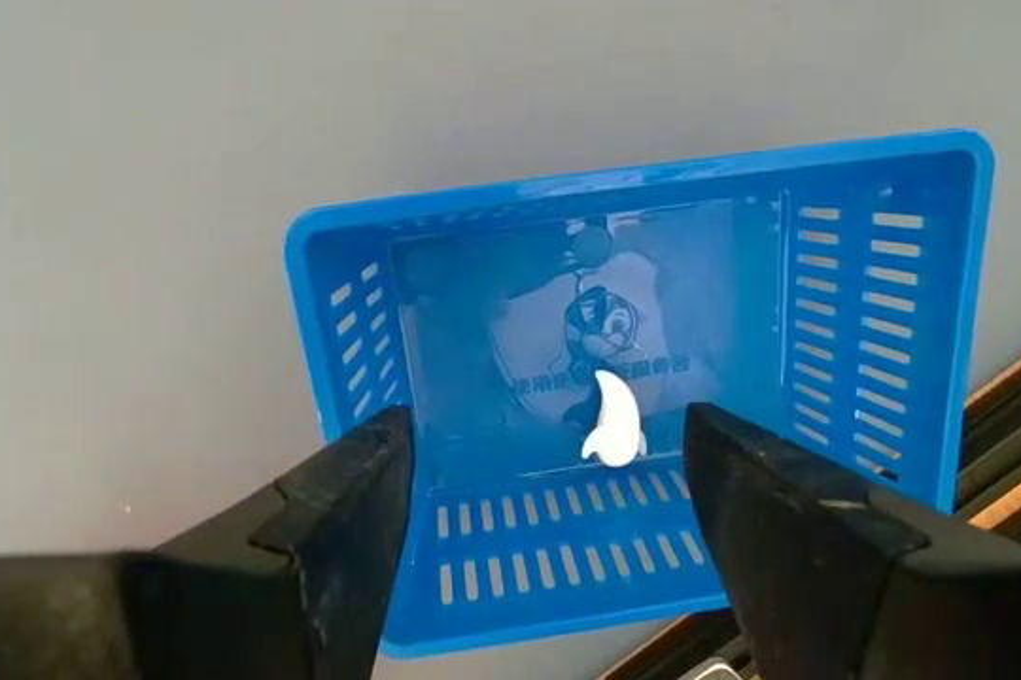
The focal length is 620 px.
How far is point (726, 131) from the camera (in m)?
0.180
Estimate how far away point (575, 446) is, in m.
0.204
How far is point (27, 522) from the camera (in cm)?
19.4
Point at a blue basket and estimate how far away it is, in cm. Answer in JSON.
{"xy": [755, 276], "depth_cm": 19.3}
